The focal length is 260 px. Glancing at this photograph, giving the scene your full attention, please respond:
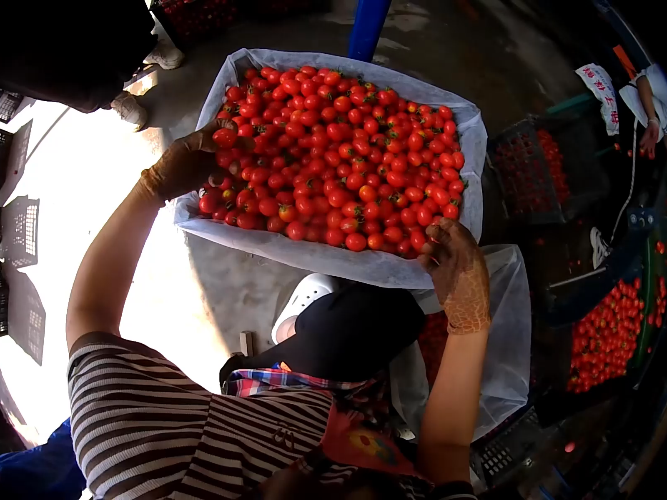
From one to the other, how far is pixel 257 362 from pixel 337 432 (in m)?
0.283

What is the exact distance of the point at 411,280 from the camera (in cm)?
36.2

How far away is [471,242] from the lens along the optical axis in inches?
10.44

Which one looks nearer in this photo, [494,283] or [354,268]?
[354,268]

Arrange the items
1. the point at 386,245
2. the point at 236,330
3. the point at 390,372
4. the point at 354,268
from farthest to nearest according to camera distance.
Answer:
the point at 236,330
the point at 390,372
the point at 386,245
the point at 354,268

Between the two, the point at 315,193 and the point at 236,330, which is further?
the point at 236,330

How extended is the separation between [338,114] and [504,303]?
56.2 centimetres

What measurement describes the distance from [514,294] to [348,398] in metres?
0.457

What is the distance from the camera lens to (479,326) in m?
0.249

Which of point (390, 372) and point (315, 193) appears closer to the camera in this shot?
point (315, 193)

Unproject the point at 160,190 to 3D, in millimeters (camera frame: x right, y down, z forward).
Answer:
(-202, -73, 246)

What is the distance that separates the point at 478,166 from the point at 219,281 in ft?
2.332

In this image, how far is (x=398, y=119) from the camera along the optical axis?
40.5cm

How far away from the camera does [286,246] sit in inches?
13.86

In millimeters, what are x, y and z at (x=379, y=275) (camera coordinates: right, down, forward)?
(66, 37, 366)

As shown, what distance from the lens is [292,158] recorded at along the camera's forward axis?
400 mm

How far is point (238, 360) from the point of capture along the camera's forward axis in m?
0.439

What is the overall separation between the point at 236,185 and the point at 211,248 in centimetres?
39.4

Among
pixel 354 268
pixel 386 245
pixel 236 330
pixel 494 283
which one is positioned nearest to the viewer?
pixel 354 268

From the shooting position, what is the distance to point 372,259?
366mm

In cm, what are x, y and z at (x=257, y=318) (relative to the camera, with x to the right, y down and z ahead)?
(-21.9, 19.8, 70.1)

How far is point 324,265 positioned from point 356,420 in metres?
0.215

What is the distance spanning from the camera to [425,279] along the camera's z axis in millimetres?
363
